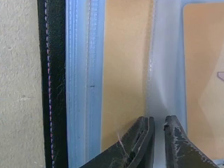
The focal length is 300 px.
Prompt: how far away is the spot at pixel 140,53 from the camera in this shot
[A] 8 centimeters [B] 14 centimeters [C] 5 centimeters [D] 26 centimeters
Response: B

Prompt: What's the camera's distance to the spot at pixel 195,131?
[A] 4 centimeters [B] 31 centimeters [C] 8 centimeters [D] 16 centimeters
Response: D

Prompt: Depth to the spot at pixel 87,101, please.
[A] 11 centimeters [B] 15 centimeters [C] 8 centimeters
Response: B

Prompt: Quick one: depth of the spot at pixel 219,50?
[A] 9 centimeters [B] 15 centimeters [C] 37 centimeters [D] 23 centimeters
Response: B

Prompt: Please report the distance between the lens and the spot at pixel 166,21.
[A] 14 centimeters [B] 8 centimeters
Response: A

